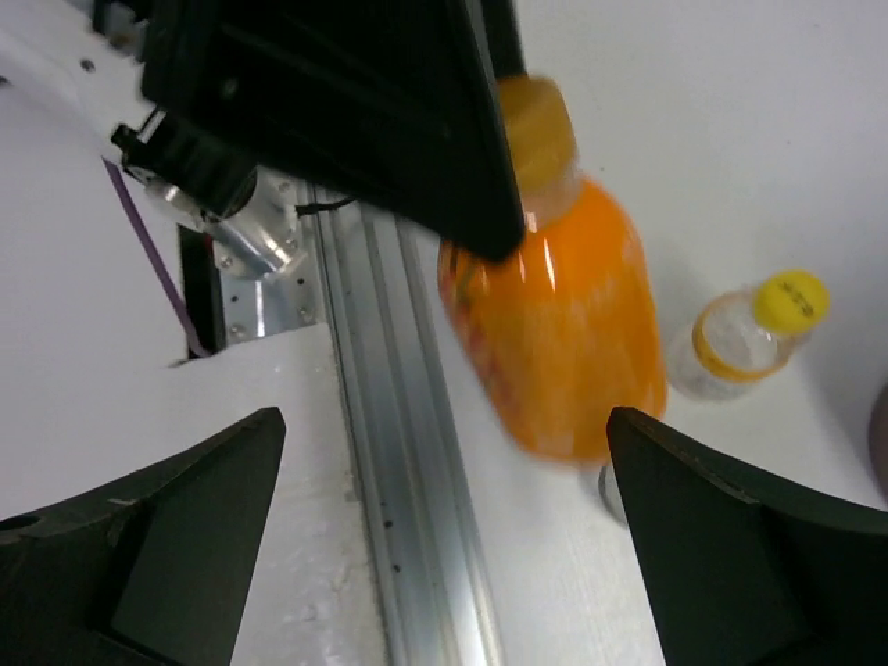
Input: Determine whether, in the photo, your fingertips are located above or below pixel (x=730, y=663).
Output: The fingertips appear above pixel (x=730, y=663) in the photo.
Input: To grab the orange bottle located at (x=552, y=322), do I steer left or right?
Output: Should be right.
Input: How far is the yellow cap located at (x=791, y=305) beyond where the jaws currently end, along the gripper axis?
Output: I'd say 10.9 cm.
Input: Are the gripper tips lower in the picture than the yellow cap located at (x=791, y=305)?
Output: Yes.
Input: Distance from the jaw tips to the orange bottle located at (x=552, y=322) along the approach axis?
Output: 1.5 cm ahead.
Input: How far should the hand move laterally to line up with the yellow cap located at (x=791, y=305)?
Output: 17.4 cm right, more or less.
